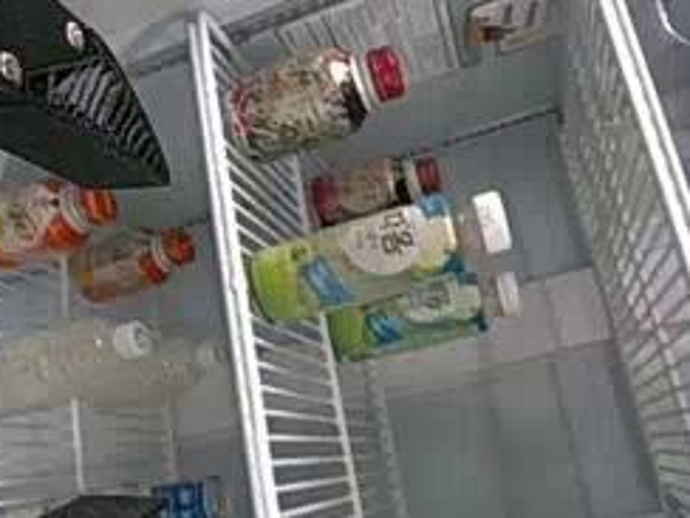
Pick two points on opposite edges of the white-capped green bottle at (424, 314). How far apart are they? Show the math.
Actual span ≈ 17.4 cm
Opposite edges: (331, 337), (518, 292)
Apparent span = √((518 - 331)² + (337 - 292)²) = 192 px
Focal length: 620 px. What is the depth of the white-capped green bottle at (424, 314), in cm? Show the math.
Depth = focal length × actual span / apparent span = 620 × 17.4 / 192 = 56.2 cm
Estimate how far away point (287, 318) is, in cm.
43.1
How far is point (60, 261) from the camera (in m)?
0.665
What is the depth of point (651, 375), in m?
0.609
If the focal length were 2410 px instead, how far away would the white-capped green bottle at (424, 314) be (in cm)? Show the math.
Depth = focal length × actual span / apparent span = 2410 × 17.4 / 192 = 218.4 cm
